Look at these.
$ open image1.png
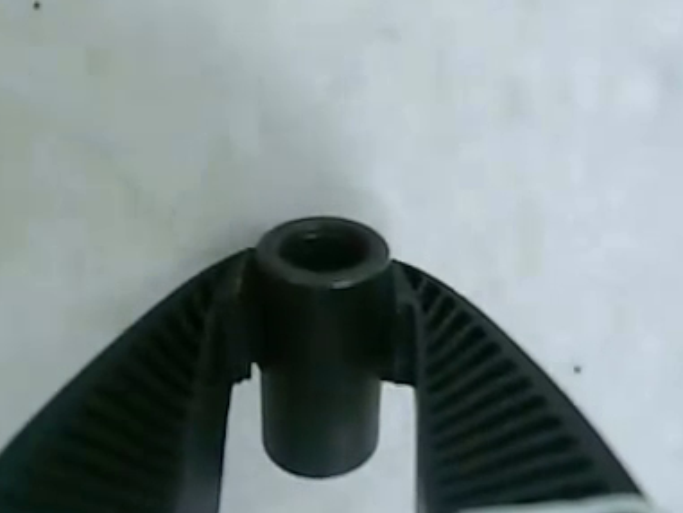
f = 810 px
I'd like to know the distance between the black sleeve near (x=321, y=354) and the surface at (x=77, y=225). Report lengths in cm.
4.8 centimeters
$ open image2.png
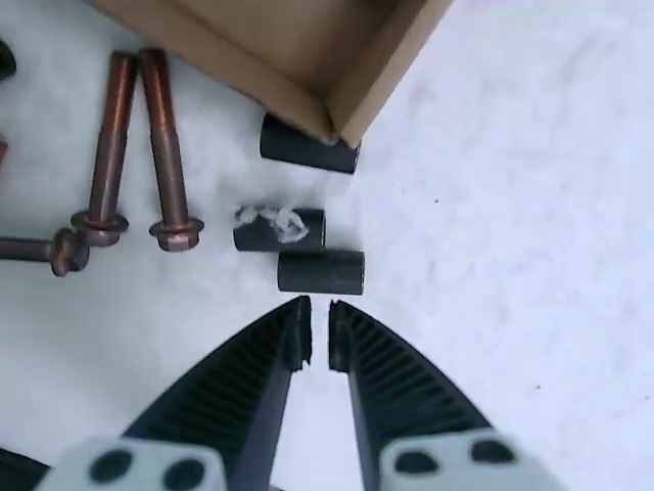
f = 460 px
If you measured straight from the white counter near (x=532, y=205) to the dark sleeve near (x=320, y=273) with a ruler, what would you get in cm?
8.6 centimeters
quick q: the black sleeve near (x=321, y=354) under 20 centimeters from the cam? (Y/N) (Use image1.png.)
Y
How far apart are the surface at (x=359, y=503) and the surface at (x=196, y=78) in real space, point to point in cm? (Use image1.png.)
8.1 centimeters
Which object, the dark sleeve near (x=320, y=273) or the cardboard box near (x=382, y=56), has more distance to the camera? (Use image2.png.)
The dark sleeve
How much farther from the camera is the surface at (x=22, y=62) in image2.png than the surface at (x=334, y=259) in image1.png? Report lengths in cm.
3.5 centimeters
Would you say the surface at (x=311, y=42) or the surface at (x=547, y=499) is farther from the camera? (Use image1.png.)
The surface at (x=311, y=42)
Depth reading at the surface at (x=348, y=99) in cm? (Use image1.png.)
12.8 centimeters
